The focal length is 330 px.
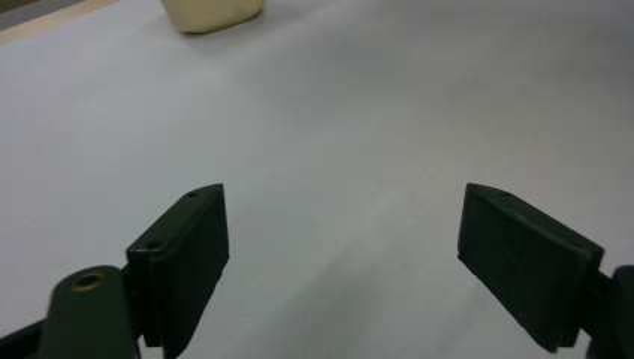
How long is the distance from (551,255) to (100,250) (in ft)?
0.612

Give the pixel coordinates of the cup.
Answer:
[213, 14]

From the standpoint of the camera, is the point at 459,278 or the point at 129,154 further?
the point at 129,154

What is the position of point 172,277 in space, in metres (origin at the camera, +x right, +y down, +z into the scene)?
(-0.030, 0.020, 0.067)

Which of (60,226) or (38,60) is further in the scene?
(38,60)

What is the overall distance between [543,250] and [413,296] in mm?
81

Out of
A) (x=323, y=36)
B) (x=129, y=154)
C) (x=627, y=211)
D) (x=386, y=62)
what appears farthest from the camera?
(x=323, y=36)

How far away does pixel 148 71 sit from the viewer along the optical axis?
0.857ft

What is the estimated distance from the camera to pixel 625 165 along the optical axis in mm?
175

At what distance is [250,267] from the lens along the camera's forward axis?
15.3 cm

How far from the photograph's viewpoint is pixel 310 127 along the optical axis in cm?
20.8

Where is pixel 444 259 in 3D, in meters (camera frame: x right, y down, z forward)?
(0.059, 0.037, 0.149)

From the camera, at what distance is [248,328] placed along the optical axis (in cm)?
13.6

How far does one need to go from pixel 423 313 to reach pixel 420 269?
0.019m

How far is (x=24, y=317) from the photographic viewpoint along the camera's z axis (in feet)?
0.465

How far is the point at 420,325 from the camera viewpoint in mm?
133

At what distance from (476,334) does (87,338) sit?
0.133 metres

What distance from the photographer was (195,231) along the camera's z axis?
7.7 centimetres
